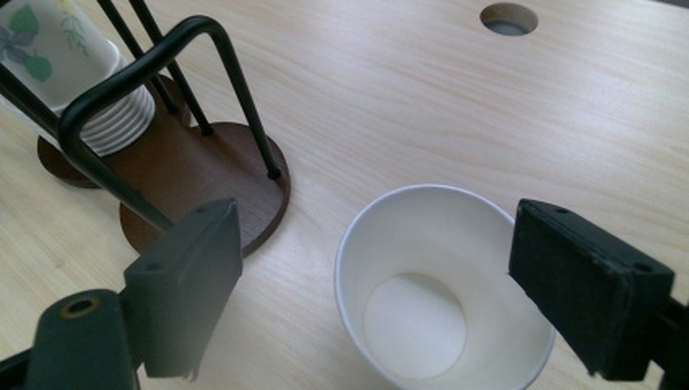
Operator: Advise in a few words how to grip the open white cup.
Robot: Gently, without squeezing its sides
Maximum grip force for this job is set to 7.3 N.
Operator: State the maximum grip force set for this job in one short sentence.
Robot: The maximum grip force is 7.3 N.
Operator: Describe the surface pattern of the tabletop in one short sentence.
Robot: The tabletop has a pale wood-grain pattern.
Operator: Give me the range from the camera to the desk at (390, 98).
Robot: 26.7 centimeters
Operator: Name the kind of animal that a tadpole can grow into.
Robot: A frog or toad
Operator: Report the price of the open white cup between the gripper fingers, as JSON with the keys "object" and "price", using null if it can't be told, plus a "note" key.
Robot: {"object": "white cup", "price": null, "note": "The price can't be told from the photo."}
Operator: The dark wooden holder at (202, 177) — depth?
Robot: 22.6 centimeters
